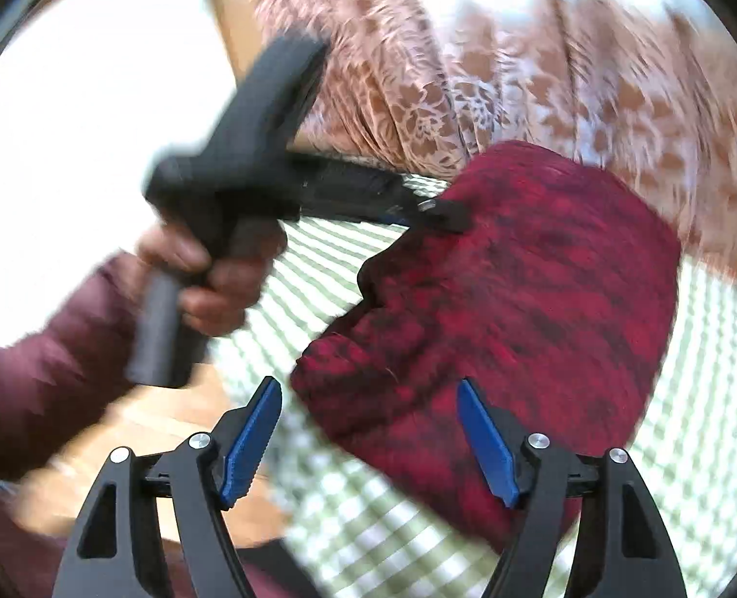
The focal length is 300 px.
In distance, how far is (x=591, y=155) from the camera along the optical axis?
357 millimetres

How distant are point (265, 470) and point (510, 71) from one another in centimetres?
62.2

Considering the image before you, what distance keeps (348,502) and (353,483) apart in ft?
0.05

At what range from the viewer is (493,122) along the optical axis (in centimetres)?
44.9

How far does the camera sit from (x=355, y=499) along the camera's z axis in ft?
0.63

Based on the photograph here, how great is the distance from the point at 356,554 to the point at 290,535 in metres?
0.06

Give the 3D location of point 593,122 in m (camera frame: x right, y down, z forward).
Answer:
(0.356, -0.284, 0.313)

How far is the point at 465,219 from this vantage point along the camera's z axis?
0.19 m

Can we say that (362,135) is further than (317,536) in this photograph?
Yes

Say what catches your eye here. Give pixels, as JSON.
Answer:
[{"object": "wooden floor", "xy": [141, 442]}]

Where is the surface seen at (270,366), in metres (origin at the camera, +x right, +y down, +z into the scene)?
(-0.119, 0.081, 0.343)

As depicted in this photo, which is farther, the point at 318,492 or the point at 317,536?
the point at 318,492

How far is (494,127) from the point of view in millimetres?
456

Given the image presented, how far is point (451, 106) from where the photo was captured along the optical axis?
486 millimetres

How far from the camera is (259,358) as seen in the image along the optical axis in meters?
0.36

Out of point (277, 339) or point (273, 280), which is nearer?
point (277, 339)

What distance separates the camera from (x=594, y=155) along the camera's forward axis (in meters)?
0.36

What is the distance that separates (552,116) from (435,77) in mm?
259
